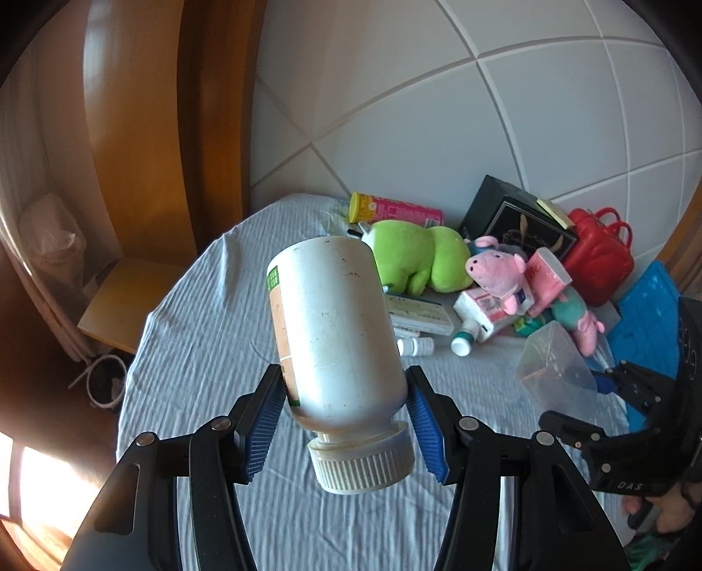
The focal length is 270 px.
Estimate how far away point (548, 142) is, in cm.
44.2
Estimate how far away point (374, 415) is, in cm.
8.8
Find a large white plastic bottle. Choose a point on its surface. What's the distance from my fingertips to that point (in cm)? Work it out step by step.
Where the fingertips would meet: at (346, 371), depth ~ 13.1 cm
Large white plastic bottle: at (335, 325), depth ~ 9.5 cm
Ahead = object depth - fingertip depth = 9.5 - 13.1 = -3.6 cm
Right of the fingertips ~ -0.4 cm
Down from the fingertips ~ -2.6 cm
Distance = sqrt(ahead**2 + right**2 + down**2) = sqrt((-3.6)**2 + (-0.4)**2 + (-2.6)**2) = 4.5 cm
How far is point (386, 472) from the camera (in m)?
0.085
